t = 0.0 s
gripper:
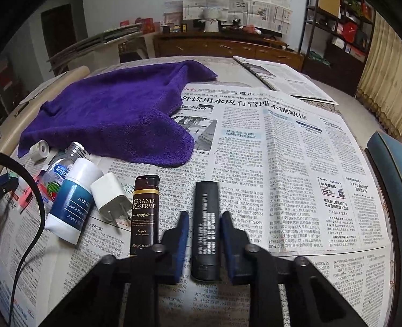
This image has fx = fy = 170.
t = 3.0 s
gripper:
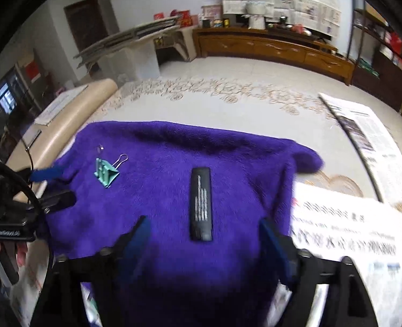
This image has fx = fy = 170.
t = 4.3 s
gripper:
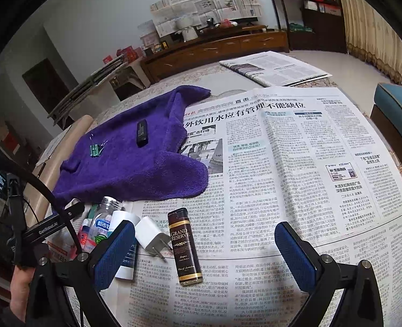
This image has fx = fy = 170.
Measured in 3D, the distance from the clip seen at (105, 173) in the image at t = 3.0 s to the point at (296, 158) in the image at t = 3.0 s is 0.229 m.
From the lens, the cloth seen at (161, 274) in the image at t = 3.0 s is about 0.127 m away.
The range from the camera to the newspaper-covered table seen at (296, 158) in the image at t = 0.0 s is 0.167 m.
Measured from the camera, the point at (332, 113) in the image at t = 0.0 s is 0.250 m away.
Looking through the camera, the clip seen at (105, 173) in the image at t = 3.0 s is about 0.194 m away.
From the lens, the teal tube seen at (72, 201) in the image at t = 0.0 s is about 0.104 m away.
